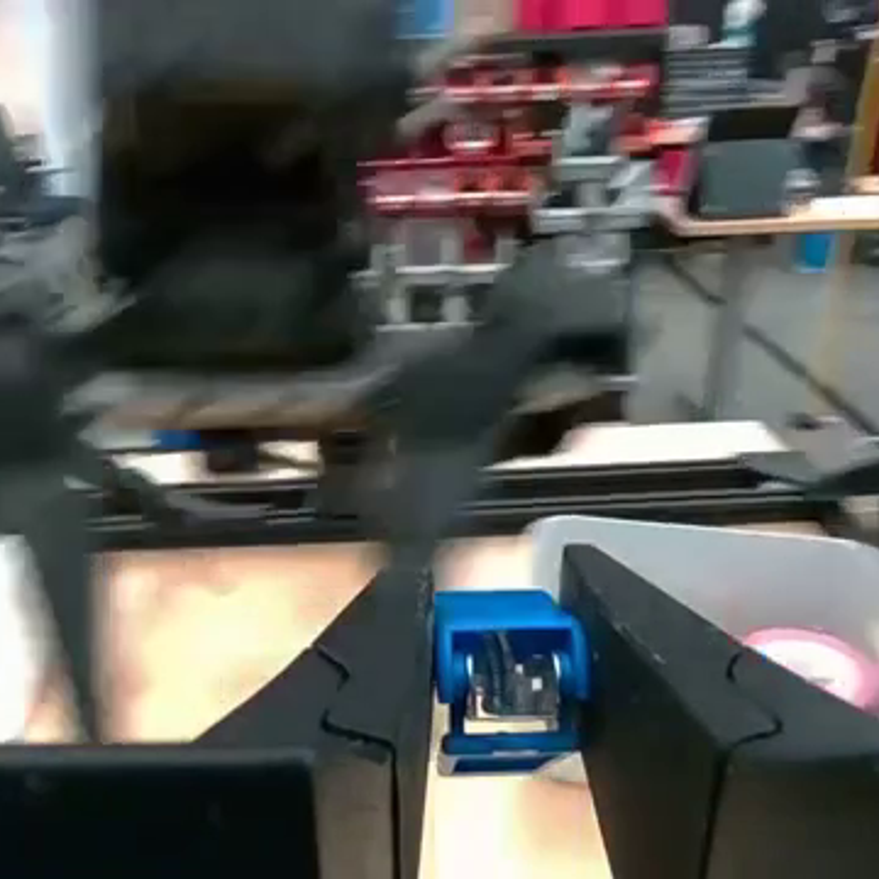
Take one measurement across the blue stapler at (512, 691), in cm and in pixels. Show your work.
Actual span ≈ 2.1 cm
Opposite edges: (512, 589), (512, 770)
Apparent span = 770 − 589 = 181 px
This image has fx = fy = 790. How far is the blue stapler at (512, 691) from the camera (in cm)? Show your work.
Depth = focal length × actual span ÷ apparent span = 790 × 2.1 ÷ 181 = 9.2 cm
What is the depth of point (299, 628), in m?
0.530
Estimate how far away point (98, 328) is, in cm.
16.4
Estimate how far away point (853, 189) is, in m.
2.229
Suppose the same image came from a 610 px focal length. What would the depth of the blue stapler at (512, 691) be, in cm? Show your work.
Depth = focal length × actual span ÷ apparent span = 610 × 2.1 ÷ 181 = 7.1 cm
